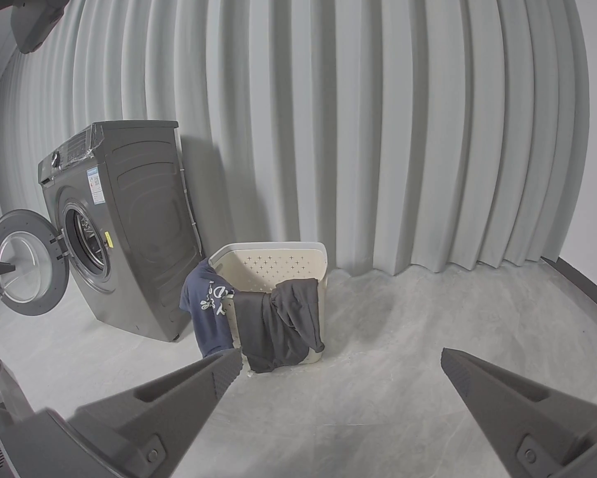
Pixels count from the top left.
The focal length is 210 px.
Looking at the spot at (316, 305) and the spot at (277, 102), the one further back is the spot at (277, 102).
Relative to the camera, the spot at (160, 267) sits at a depth of 777 millimetres.
From the spot at (366, 195) to the spot at (160, 267) it is 916 millimetres.
The depth of the spot at (186, 160) is 977 millimetres.
The spot at (277, 102) and the spot at (186, 160) are 508 millimetres apart.
From the look of it, the spot at (169, 77) is 882 millimetres from the camera.
The z-distance from the camera to the spot at (433, 162) is 856 millimetres.
The camera is separated from the spot at (366, 195) by 945 millimetres.
